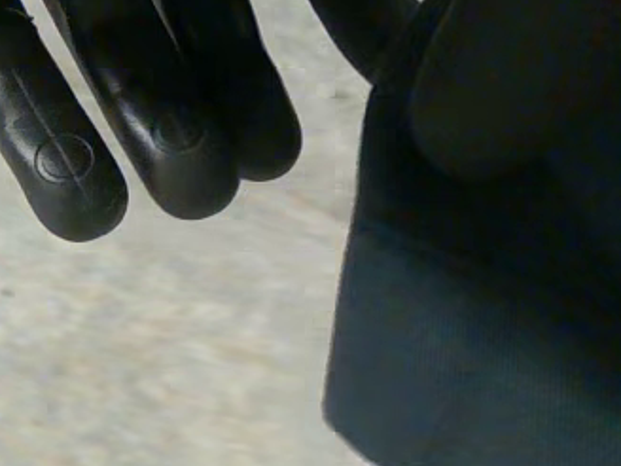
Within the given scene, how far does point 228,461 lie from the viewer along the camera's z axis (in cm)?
53.8

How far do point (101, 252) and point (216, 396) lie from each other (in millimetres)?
135

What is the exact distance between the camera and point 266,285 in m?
0.55

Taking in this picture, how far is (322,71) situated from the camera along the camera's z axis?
0.58 m

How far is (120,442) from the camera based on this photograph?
0.53m

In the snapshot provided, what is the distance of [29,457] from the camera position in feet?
1.69

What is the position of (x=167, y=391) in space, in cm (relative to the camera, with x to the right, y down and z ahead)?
(-10.4, 11.5, 53.5)

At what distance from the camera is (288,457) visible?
54.5 cm

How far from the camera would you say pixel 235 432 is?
0.54 metres

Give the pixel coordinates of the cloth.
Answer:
(616,393)

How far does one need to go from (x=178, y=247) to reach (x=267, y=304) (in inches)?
3.08

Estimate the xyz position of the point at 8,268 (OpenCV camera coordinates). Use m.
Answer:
(-0.217, 0.025, 0.524)

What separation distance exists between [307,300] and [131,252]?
0.14m

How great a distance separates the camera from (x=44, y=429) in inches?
20.41
